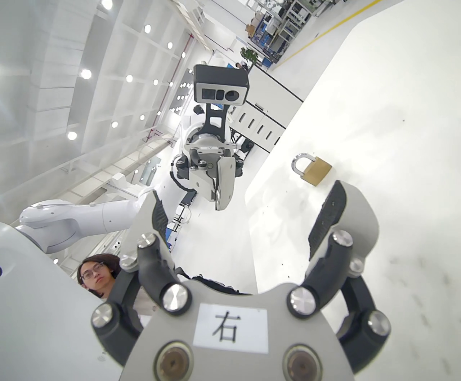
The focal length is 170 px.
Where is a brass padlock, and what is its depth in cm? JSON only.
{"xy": [313, 170], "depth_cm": 28.1}
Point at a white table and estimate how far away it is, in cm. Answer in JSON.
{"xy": [381, 108], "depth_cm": 23.4}
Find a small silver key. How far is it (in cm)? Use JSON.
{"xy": [218, 195], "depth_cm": 17.4}
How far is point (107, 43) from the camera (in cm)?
297.3
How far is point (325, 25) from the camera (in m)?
2.875
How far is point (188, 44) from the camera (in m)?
4.933
